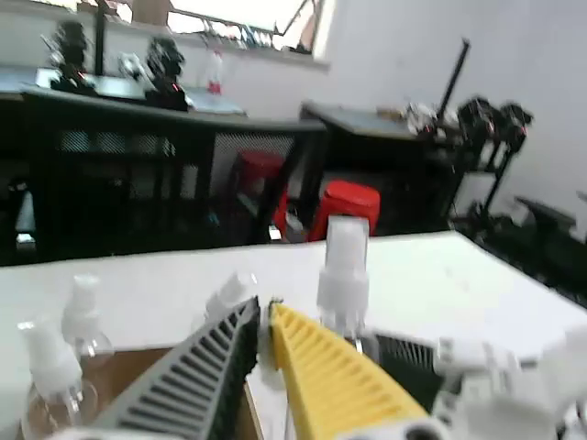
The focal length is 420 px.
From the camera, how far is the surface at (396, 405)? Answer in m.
It's 0.088 meters away.

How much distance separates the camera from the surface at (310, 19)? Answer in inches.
Estimated at 88.1 inches.

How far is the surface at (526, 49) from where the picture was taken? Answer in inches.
Its depth is about 97.3 inches.

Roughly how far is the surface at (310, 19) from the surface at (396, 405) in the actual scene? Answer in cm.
Close to 241.6 centimeters.

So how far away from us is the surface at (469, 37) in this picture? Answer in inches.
Looks like 106.7 inches.

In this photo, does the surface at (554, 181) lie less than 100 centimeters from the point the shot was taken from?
no

